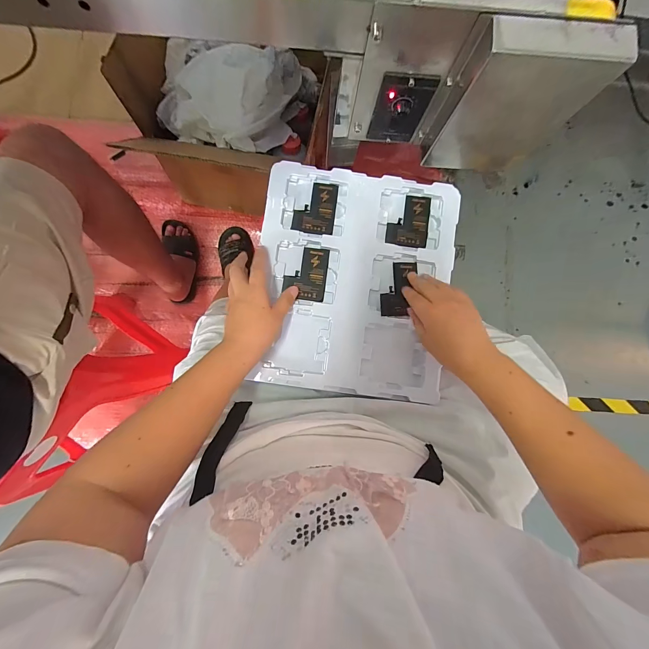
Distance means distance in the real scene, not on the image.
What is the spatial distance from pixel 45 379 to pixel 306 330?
35.0 cm

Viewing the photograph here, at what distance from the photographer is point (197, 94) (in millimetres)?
645

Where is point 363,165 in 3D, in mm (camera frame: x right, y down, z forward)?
(117, -485, 941)

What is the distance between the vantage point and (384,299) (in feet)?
1.458

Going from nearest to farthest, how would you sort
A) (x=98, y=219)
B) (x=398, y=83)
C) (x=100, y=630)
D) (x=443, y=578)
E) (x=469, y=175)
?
(x=100, y=630) < (x=443, y=578) < (x=398, y=83) < (x=98, y=219) < (x=469, y=175)

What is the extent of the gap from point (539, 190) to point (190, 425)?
4.207 ft

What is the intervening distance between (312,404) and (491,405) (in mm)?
222

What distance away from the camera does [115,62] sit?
557 millimetres

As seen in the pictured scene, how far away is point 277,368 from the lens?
1.418 ft

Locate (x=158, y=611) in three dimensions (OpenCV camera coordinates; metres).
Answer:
(-0.074, 0.127, 0.137)

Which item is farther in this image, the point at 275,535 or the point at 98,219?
the point at 98,219

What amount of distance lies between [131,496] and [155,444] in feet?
0.136

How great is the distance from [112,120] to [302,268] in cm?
121.4

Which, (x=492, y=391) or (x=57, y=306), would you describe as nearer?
(x=492, y=391)

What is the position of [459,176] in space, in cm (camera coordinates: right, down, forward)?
(44.6, -49.2, 103.4)

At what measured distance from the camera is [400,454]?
0.324 m

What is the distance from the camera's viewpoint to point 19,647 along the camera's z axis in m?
0.114

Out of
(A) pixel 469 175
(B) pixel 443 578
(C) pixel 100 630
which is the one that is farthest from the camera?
(A) pixel 469 175

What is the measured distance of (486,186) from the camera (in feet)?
3.476

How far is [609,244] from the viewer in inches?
42.17

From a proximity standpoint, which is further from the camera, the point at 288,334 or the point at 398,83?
the point at 288,334

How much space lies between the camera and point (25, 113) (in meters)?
0.953

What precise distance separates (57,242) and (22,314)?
4.64 inches
